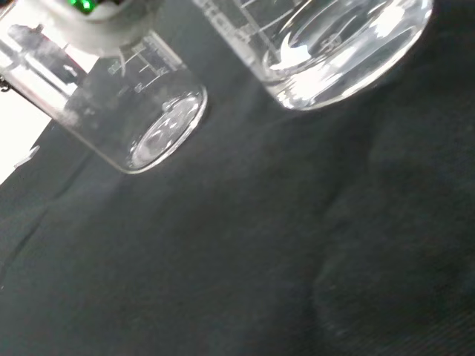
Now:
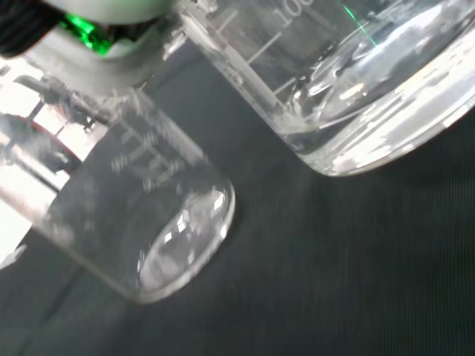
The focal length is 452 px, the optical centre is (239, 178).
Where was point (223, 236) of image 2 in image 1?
[194, 126]
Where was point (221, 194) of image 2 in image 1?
[195, 99]
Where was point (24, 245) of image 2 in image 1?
[38, 146]
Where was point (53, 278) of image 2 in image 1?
[65, 168]
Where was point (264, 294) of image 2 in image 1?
[214, 163]
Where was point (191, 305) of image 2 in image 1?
[166, 175]
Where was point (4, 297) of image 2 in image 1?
[23, 186]
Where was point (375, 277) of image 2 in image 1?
[280, 145]
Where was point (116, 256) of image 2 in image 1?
[110, 140]
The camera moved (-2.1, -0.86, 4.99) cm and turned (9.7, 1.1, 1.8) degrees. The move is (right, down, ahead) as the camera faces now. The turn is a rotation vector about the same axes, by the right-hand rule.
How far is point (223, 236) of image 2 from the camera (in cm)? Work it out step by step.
Same point in image 1: (194, 126)
Lens distortion: small
Without the rotation = (194, 126) rotated by (-9.7, -1.1, -1.8) degrees = (185, 204)
Shift in x = 185 - 223 = -38 px
Pixels from centre = 185 - 239 = -54 px
Depth = (focal length * move right - pixels from centre * move ahead) / shift = (452 * (-2.1) - (-54) * 4.99) / (-38) = (-949.2 - (-269.46)) / (-38) = -679.74 / (-38) = 17.9 cm
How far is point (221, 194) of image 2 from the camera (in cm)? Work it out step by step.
Same point in image 1: (195, 99)
Lens distortion: small
Without the rotation = (195, 99) rotated by (-9.7, -1.1, -1.8) degrees = (186, 178)
Shift in x = 186 - 221 = -35 px
Pixels from centre = 186 - 239 = -53 px
Depth = (focal length * move right - pixels from centre * move ahead) / shift = (452 * (-2.1) - (-53) * 4.99) / (-35) = (-949.2 - (-264.47)) / (-35) = -684.73 / (-35) = 19.6 cm
